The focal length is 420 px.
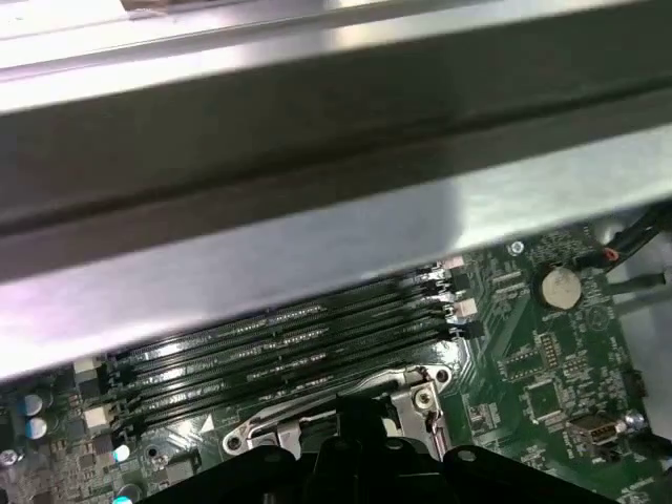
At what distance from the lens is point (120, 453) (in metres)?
0.161

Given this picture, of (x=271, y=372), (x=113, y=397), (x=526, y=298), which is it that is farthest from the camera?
(x=526, y=298)

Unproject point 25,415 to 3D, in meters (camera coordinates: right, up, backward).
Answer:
(-0.119, -0.061, -0.158)

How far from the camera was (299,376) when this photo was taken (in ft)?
0.588

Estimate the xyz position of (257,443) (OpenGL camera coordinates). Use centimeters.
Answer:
(-3.2, -7.7, -17.2)

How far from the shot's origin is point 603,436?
0.184 meters

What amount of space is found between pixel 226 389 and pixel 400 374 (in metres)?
0.076

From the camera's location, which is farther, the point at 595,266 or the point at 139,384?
the point at 595,266

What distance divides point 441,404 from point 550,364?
58 millimetres

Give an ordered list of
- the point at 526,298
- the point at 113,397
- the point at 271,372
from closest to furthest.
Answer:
the point at 113,397 → the point at 271,372 → the point at 526,298

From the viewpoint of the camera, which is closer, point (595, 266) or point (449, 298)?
point (449, 298)

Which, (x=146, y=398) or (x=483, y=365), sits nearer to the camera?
(x=146, y=398)

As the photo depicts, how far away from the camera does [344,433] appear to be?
0.403 ft

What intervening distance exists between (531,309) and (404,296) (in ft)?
0.212

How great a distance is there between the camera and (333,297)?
18.3 cm

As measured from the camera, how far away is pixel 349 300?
0.184 meters

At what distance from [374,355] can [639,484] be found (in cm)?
14.7

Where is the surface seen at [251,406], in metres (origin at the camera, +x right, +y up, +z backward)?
(-0.035, -0.063, -0.176)

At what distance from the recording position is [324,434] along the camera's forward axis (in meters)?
0.174

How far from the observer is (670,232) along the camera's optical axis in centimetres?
23.2

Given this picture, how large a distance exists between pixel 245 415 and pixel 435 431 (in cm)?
8.3

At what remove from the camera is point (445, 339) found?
190 millimetres

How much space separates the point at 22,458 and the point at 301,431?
0.363 feet
